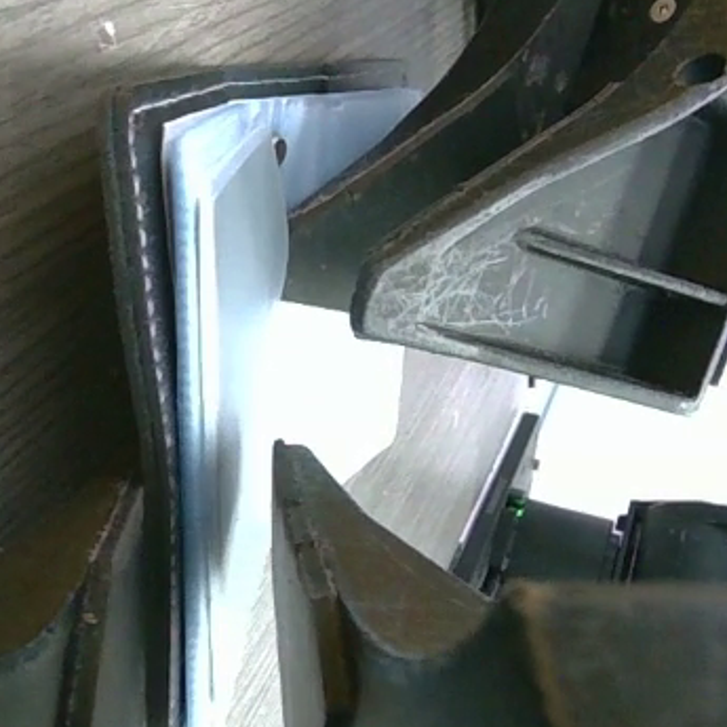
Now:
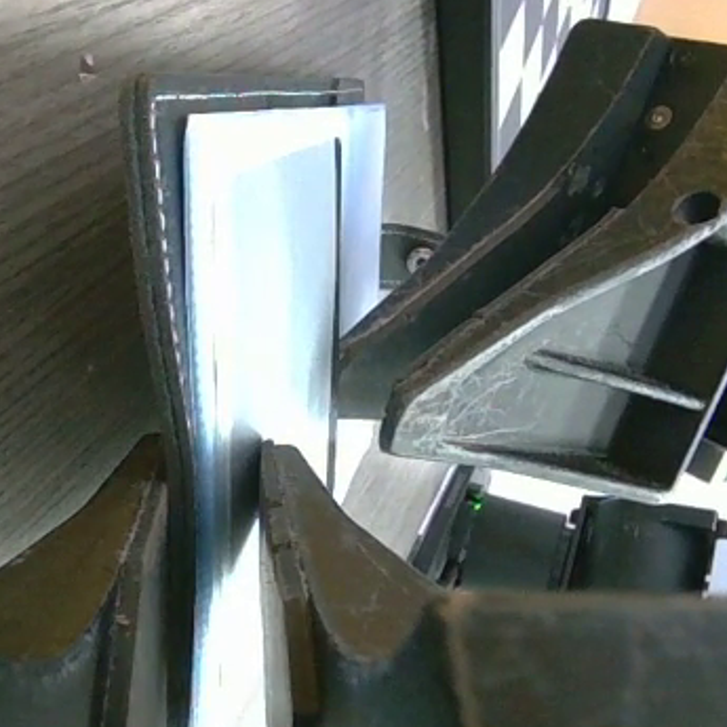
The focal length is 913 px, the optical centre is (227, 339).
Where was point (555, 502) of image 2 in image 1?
[600, 503]
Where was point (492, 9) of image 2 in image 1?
out of view
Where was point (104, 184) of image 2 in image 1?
hidden
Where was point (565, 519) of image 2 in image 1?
[612, 525]
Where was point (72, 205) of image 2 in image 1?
[92, 191]
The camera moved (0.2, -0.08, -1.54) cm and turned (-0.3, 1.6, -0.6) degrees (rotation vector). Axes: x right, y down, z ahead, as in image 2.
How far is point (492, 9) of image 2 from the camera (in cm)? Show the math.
In image 1: out of view, so can't triangulate
Depth by eye ≈ 29.7 cm
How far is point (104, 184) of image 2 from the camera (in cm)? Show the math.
In image 1: hidden, so can't triangulate
Depth by eye ≈ 15.6 cm
